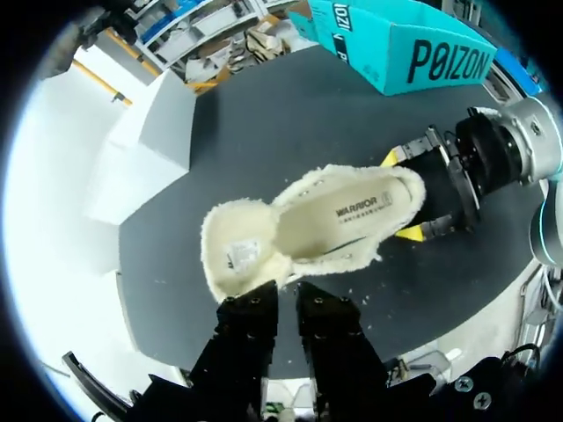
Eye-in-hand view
Which object lies further away from the lens, the spot at 215,318 or the spot at 408,318? The spot at 215,318.
Which object lies further away from the lens, the spot at 412,207 or the spot at 192,95? The spot at 192,95.
Which object lies further away from the lens, the spot at 329,221 or the spot at 360,112? The spot at 360,112.
Estimate depth: the spot at 133,271. Roughly 354 mm.
The spot at 412,207 is how far from the spot at 408,318? Roughly 147 mm.
